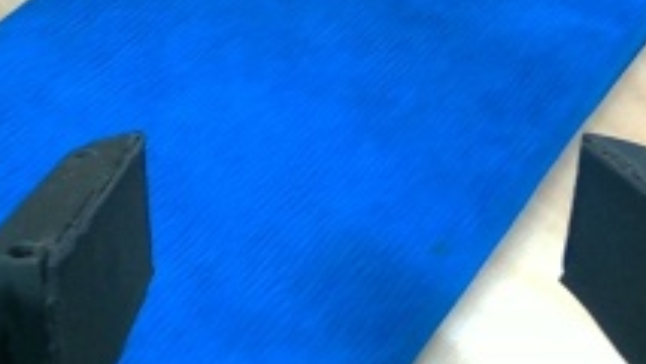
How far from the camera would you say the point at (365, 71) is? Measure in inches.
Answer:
about 7 in
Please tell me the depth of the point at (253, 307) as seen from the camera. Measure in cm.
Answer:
about 16 cm
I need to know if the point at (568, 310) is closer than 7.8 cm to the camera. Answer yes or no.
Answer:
no
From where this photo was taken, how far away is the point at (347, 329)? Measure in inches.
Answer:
about 6 in
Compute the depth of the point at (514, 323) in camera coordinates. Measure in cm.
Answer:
about 16 cm
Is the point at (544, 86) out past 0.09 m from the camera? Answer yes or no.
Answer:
yes
